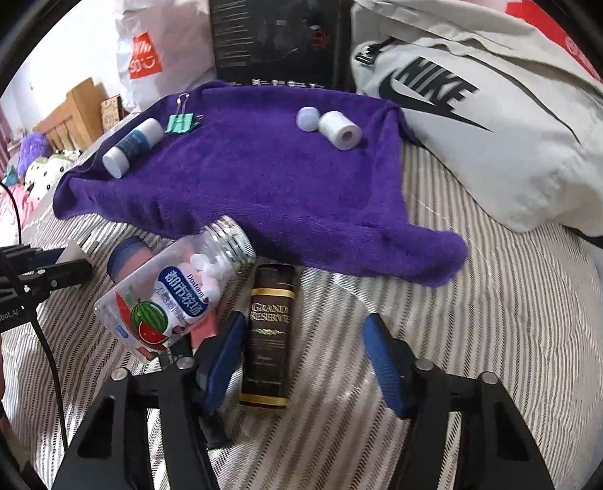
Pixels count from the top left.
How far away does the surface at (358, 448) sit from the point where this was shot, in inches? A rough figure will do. Looks like 3 inches.
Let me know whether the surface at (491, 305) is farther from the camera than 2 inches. Yep
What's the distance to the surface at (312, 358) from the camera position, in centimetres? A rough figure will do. 11 centimetres or so.
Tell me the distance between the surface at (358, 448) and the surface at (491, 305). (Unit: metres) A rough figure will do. 0.12 metres
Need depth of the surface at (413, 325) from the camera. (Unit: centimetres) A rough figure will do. It's roughly 12 centimetres from the lens.
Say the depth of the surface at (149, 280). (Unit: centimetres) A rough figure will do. Roughly 9 centimetres from the viewpoint.
